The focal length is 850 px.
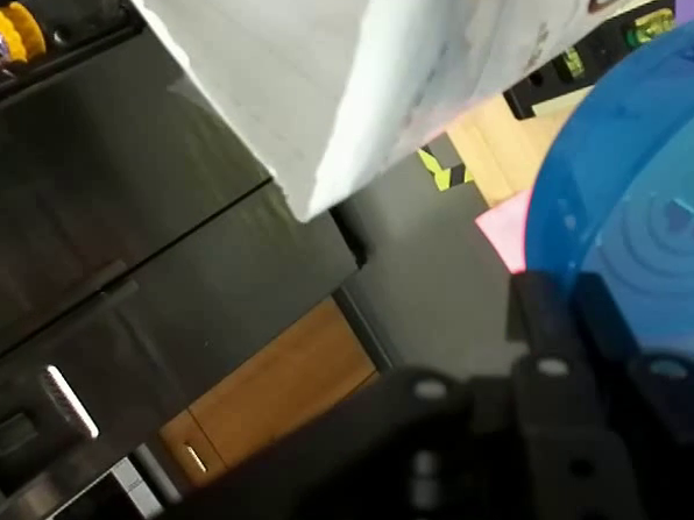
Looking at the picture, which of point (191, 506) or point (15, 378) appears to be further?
point (15, 378)

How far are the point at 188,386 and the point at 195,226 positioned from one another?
1.526 ft

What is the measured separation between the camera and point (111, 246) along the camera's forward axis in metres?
2.398

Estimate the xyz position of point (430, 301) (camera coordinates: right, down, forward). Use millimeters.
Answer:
(274, 136, 2777)

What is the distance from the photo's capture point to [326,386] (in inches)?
115.98

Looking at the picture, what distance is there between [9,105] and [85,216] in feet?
1.124

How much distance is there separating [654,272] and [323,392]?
277.0cm

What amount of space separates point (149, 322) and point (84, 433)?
1.103 ft

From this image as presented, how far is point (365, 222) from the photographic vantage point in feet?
9.202

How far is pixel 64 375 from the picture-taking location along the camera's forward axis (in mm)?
2304

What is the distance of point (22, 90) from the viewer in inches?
93.00

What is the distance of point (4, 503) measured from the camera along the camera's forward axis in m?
2.203

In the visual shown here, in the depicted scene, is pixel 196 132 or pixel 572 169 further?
pixel 196 132

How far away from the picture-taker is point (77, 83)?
7.806ft

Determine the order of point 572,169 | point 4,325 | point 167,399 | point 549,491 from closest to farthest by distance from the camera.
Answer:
1. point 549,491
2. point 572,169
3. point 4,325
4. point 167,399

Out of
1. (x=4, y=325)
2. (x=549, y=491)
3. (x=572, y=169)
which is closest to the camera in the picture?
(x=549, y=491)

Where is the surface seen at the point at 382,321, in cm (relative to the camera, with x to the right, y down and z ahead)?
(13.0, 22.0, 306.9)

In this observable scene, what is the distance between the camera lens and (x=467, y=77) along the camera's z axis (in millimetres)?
184

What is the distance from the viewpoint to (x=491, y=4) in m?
0.173

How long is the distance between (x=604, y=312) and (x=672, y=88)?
0.046m

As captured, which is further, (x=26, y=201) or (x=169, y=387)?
(x=169, y=387)

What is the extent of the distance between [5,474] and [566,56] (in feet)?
6.878

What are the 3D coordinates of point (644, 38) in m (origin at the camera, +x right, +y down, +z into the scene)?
(0.154, -0.114, 0.428)
